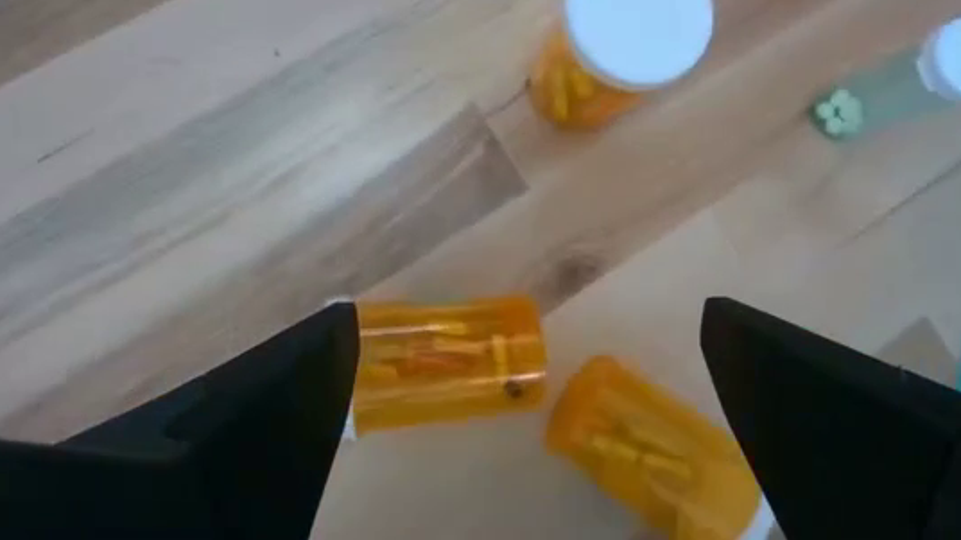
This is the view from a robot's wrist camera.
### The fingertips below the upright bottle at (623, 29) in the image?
Yes.

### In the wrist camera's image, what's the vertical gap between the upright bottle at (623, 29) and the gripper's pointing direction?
Up by 5.1 cm.

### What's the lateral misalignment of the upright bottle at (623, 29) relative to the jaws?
Right by 3.2 cm.

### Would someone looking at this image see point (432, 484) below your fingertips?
Yes.

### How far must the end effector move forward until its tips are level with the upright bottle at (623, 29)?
7.8 cm.

